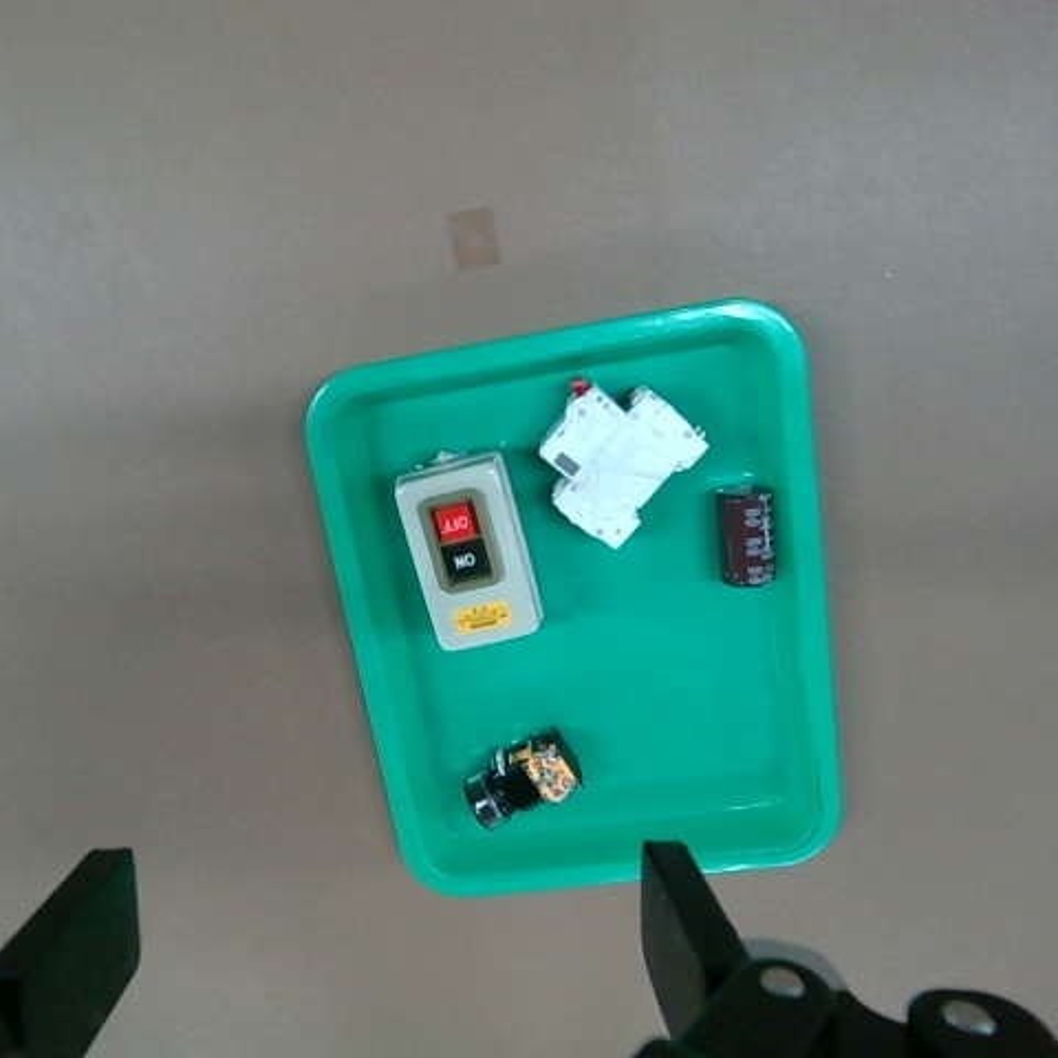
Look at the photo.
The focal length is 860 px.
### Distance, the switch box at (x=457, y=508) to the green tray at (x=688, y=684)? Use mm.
183

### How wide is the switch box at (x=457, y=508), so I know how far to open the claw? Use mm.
59

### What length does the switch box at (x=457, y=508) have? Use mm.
102

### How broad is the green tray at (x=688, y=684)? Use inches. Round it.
10

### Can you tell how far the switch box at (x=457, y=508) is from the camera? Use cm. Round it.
44

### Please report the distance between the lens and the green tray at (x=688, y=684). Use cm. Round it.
51

